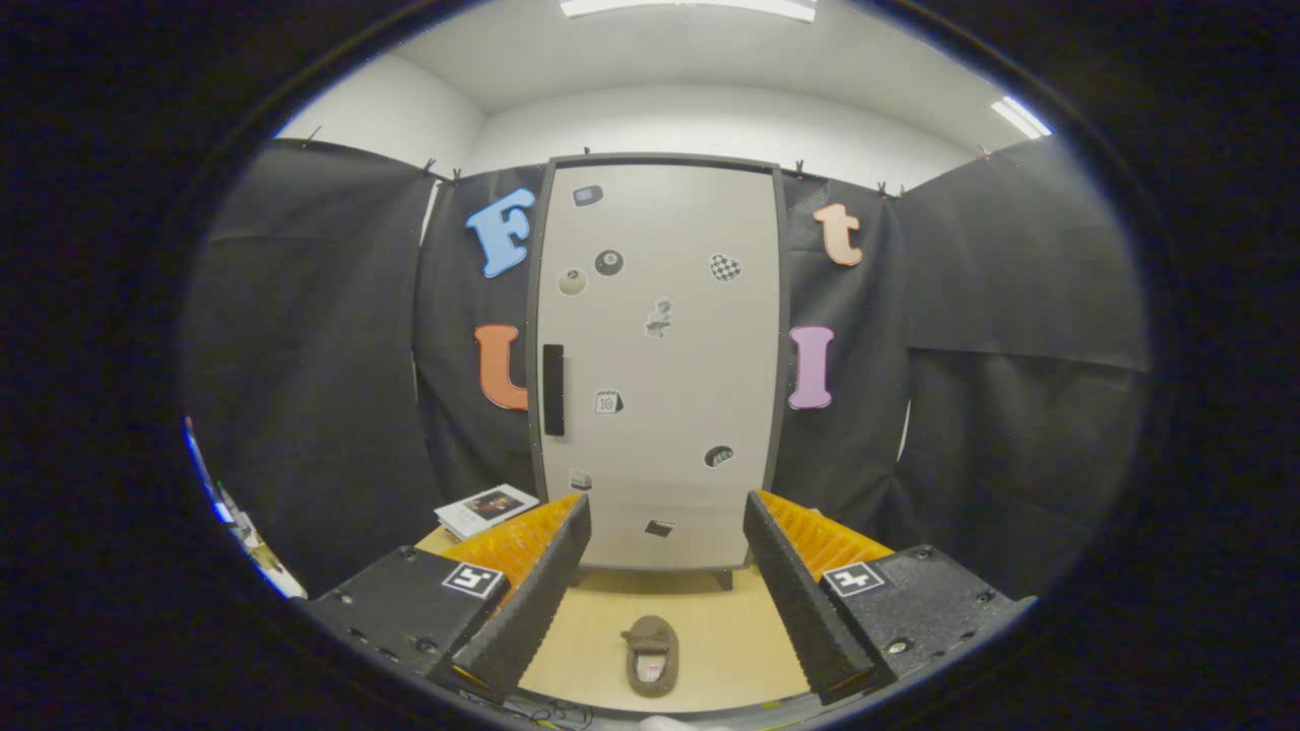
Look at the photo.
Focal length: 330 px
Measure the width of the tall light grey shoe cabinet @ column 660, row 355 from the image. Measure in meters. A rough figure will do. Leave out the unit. 0.34
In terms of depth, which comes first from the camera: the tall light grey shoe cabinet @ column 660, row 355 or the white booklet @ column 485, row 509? tall light grey shoe cabinet
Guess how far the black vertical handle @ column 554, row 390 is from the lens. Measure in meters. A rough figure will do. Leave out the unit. 0.44
